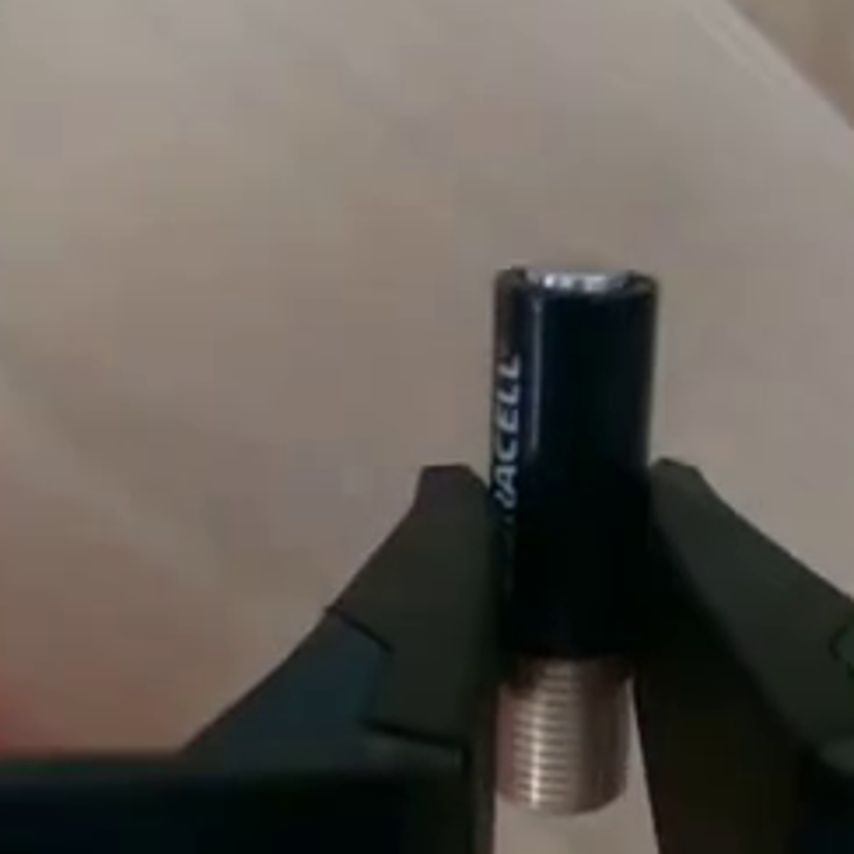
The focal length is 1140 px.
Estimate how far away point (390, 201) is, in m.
0.135
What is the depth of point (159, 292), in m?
0.138
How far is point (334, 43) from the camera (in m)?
0.130
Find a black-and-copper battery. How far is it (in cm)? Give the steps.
Position in the image: (575, 316)
Edge pixels: (558, 813), (576, 271)
Span in pixels = √((576 − 558)² + (813 − 271)²) = 542 px
Actual span ≈ 4.5 cm
Depth = focal length × actual span ÷ span in pixels = 1140 × 4.5 ÷ 542 = 9.5 cm
